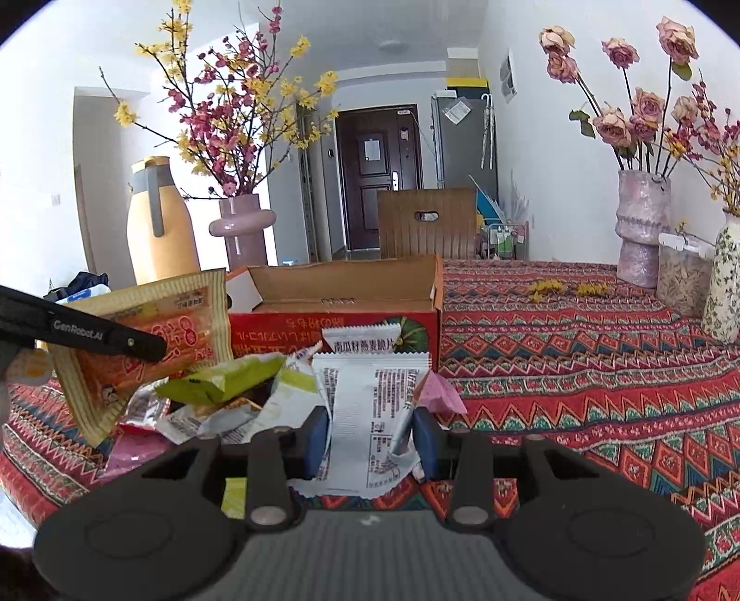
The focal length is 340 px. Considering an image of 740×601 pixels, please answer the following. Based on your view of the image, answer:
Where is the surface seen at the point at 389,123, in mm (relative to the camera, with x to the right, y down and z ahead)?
(264, -2968, 4210)

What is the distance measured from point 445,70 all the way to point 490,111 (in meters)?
1.690

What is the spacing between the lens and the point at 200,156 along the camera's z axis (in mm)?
521

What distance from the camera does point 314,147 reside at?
12.232 ft

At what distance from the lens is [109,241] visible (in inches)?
124.80

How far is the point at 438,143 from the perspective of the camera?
276.0 centimetres

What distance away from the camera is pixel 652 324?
38.3cm

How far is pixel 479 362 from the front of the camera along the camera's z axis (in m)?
0.345

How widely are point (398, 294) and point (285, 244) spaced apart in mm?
2850

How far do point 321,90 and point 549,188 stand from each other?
1.430 meters

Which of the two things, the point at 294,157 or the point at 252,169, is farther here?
the point at 294,157

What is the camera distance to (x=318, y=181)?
12.431 feet

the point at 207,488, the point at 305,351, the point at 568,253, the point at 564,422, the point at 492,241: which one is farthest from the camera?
the point at 492,241

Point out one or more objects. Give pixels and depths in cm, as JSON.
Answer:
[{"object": "white printed packet", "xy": [370, 416], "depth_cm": 13.8}]

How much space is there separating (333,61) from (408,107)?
125.1 cm

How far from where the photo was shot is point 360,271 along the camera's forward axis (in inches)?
20.56

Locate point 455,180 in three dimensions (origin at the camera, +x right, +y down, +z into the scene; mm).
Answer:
(777, -1413, 2886)

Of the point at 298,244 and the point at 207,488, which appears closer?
the point at 207,488
